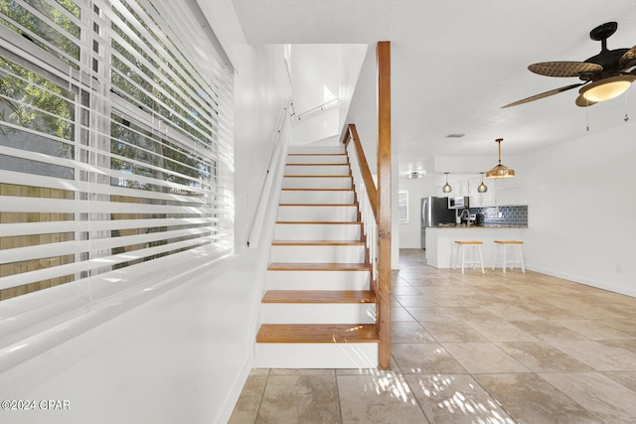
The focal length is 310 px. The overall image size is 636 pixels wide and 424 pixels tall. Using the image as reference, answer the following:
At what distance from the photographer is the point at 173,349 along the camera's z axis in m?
1.14

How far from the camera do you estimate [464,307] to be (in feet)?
12.2

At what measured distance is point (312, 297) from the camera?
254 cm

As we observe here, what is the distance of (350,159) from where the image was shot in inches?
177

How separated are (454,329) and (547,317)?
1.26 m

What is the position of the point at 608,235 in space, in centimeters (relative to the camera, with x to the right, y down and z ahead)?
(446, 37, 469)

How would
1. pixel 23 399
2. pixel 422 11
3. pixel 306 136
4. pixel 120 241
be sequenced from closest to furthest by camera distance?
pixel 23 399 < pixel 120 241 < pixel 422 11 < pixel 306 136

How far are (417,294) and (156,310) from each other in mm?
3957

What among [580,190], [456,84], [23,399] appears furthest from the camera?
[580,190]

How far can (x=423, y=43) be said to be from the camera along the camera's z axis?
7.70 feet

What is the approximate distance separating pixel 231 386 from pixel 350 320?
1.04m

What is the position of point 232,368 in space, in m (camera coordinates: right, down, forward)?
(-0.51, 0.94, 1.83)

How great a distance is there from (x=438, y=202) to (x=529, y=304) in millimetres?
5450

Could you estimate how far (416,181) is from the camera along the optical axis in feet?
35.1

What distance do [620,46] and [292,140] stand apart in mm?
5286

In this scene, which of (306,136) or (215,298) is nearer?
(215,298)

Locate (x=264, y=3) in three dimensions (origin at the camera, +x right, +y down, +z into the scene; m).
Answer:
(-0.33, -1.30, 1.90)

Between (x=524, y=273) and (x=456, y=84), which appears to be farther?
(x=524, y=273)

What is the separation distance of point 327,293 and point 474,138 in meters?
4.17

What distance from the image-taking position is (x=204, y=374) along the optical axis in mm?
1427

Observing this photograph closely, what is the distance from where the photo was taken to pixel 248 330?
7.16 ft

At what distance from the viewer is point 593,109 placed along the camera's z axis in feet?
12.7

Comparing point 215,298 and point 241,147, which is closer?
point 215,298
